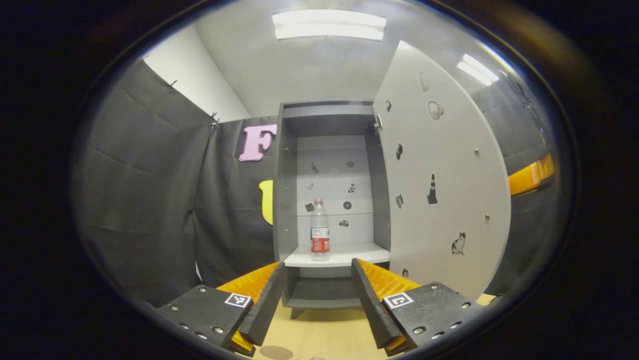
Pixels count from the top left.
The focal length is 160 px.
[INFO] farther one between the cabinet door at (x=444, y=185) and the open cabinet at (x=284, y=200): The open cabinet.
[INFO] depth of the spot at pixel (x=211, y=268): 79.7 centimeters.
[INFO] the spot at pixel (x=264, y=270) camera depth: 12.4 centimeters.
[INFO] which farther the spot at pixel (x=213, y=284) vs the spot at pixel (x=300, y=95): The spot at pixel (x=300, y=95).
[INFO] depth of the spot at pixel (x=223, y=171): 102.1 centimeters.
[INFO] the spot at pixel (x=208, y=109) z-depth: 141.2 centimeters.
